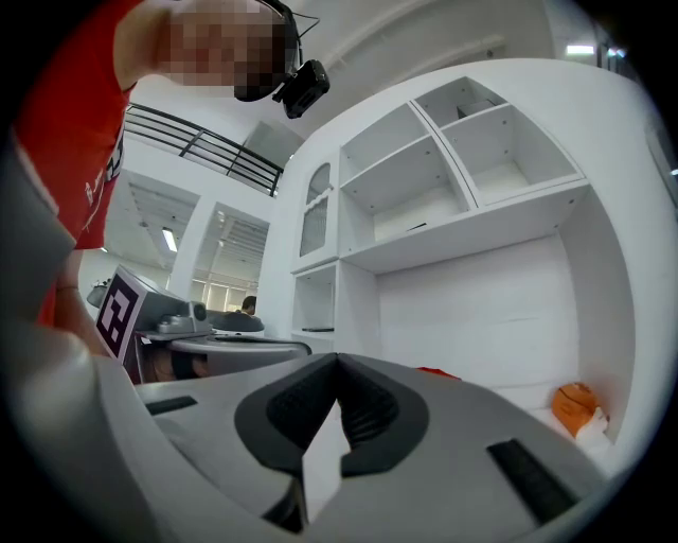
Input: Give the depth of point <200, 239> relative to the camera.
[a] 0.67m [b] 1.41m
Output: b
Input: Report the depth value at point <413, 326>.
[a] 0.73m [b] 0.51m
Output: b
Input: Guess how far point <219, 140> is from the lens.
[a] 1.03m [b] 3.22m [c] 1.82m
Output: c
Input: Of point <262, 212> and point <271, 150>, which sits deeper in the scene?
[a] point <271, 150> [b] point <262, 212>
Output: a
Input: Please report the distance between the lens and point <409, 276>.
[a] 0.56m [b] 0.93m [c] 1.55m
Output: a
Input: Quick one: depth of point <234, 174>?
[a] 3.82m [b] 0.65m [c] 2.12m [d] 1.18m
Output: c
